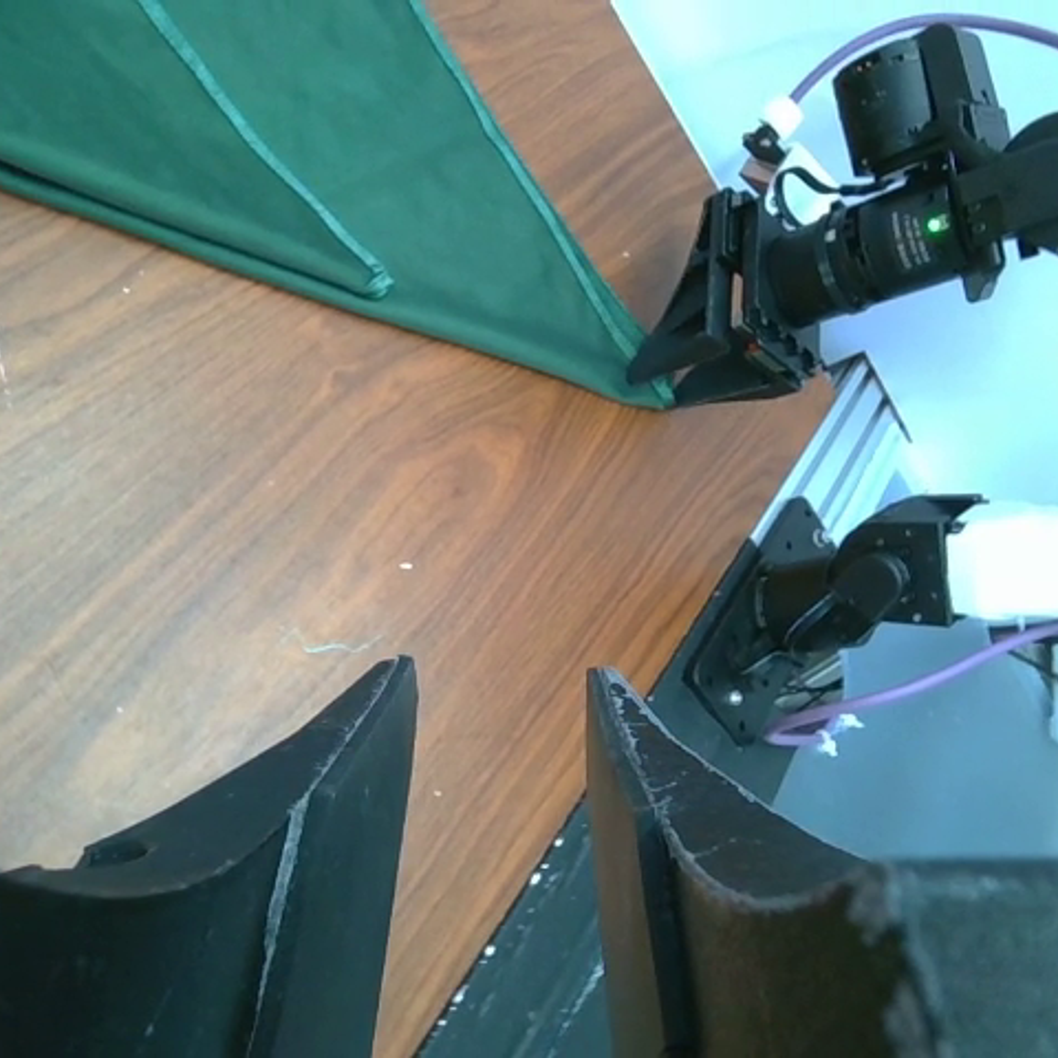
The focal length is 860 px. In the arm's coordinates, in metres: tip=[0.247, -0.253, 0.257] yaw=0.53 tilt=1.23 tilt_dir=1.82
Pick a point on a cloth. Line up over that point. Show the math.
Cloth: pixel (307, 144)
Where the gripper would land: (135, 741)
Error right in the image ≈ 0.041 m
Error up in the image ≈ 0.298 m
Image right, in the arm's axes = (cos(yaw), sin(yaw)) = (cos(0.53), sin(0.53)) = (0.863, 0.506)
Image up, in the arm's axes = (-sin(yaw), cos(yaw)) = (-0.506, 0.863)
Move = error right × image right + error up × image up = 0.041 × (0.863, 0.506) + 0.298 × (-0.506, 0.863) = (-0.115, 0.278) m
Goal = tip + move = (0.247, -0.253) + (-0.115, 0.278) = (0.132, 0.025) m
Distance to move = √((-0.115)² + 0.278²) = 0.301 m
Already lined up (within 0.02 m)? 0.301 ≥ 0.02, so no
